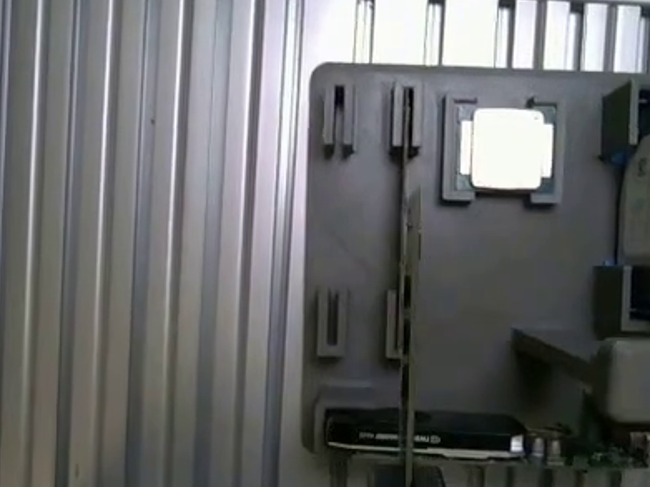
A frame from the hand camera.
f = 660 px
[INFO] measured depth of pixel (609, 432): 32 centimeters.
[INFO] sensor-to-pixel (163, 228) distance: 37 centimeters.
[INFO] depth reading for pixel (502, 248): 36 centimeters.
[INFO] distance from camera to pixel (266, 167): 37 centimeters.
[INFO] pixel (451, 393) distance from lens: 35 centimeters.
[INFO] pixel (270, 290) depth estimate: 37 centimeters.
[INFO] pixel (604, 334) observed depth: 34 centimeters.
